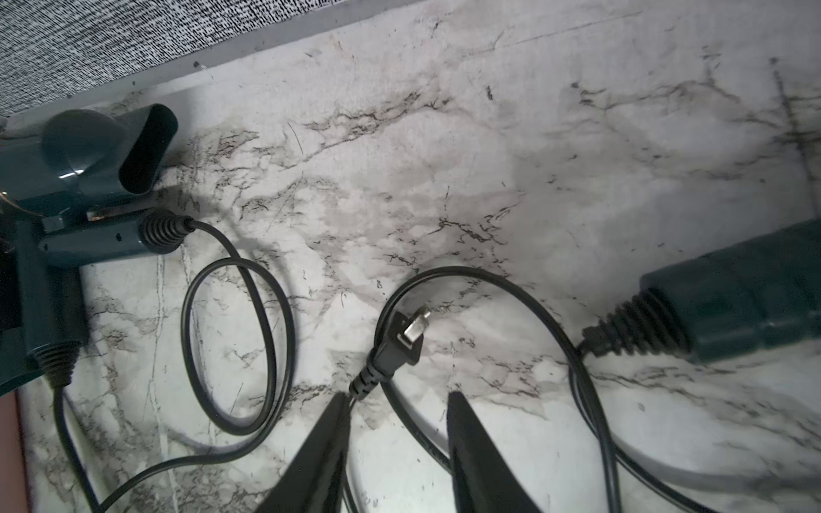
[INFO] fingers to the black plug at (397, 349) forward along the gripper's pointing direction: 0.04 m
